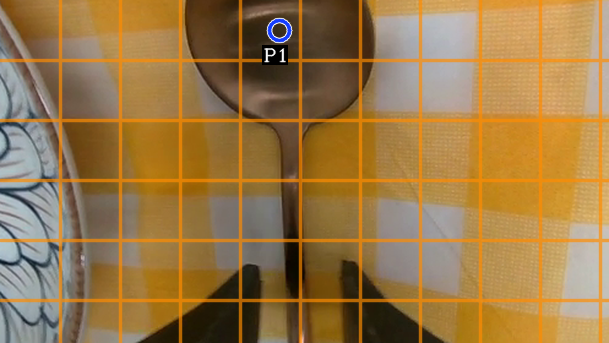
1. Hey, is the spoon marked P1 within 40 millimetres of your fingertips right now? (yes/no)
No.
